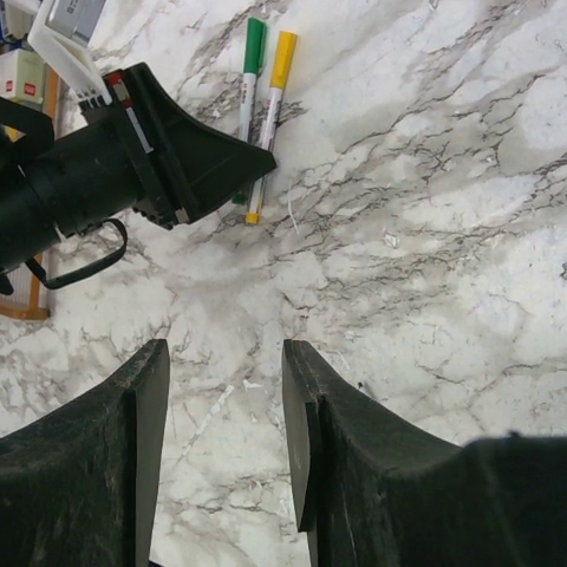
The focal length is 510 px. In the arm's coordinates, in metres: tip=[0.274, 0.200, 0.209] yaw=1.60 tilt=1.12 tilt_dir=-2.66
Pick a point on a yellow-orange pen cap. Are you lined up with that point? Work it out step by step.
Yellow-orange pen cap: pixel (286, 38)
Spot straight below the gripper: (463, 334)
Gap right in the picture ≈ -0.110 m
Gap up in the picture ≈ 0.211 m
Picture right, in the arm's axes = (cos(yaw), sin(yaw)) = (cos(1.60), sin(1.60)) = (-0.029, 1.000)
Picture up, in the arm's axes = (-sin(yaw), cos(yaw)) = (-1.000, -0.029)
Move = gap right × picture right + gap up × picture up = -0.110 × (-0.029, 1.000) + 0.211 × (-1.000, -0.029) = (-0.208, -0.116) m
New position = tip + move = (0.274, 0.200) + (-0.208, -0.116) = (0.066, 0.084) m
Length of the move = √((-0.208)² + (-0.116)²) = 0.238 m
Lined up (within 0.02 m)? 0.238 ≥ 0.02, so no
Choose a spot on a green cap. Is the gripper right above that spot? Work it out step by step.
Green cap: pixel (255, 26)
Spot straight below the gripper: (463, 334)
Gap right in the picture ≈ -0.139 m
Gap up in the picture ≈ 0.231 m
Picture right, in the arm's axes = (cos(yaw), sin(yaw)) = (cos(1.60), sin(1.60)) = (-0.029, 1.000)
Picture up, in the arm's axes = (-sin(yaw), cos(yaw)) = (-1.000, -0.029)
Move = gap right × picture right + gap up × picture up = -0.139 × (-0.029, 1.000) + 0.231 × (-1.000, -0.029) = (-0.227, -0.146) m
New position = tip + move = (0.274, 0.200) + (-0.227, -0.146) = (0.047, 0.054) m
Length of the move = √((-0.227)² + (-0.146)²) = 0.270 m
Lined up (within 0.02 m)? 0.270 ≥ 0.02, so no
